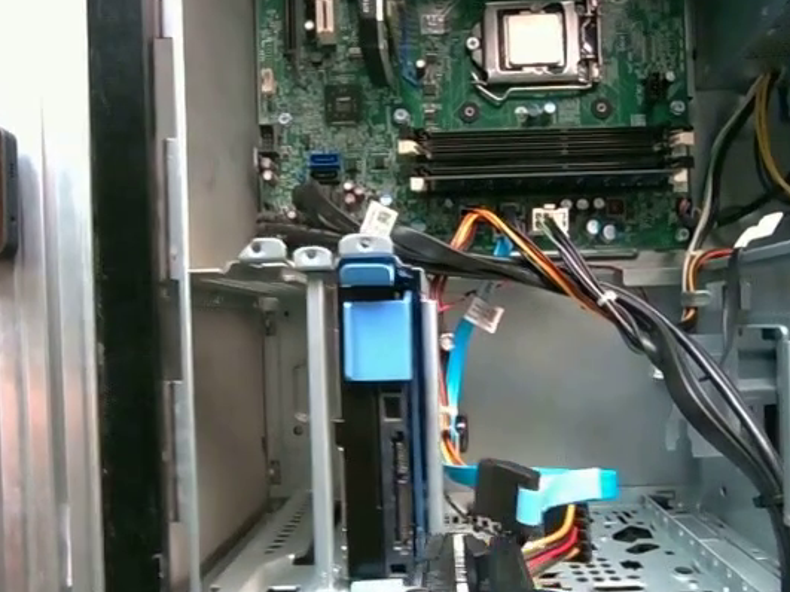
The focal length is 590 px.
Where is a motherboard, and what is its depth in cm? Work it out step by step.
Position in the image: (435, 92)
Edge pixels: (259, 110), (688, 110)
Apparent size = 688 - 259 = 429 px
True size: about 24.3 cm
Depth = focal length * true size / apparent size = 590 * 24.3 / 429 = 33.4 cm
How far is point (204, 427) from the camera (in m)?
0.25
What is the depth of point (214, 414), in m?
0.26
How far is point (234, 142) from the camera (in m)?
0.30
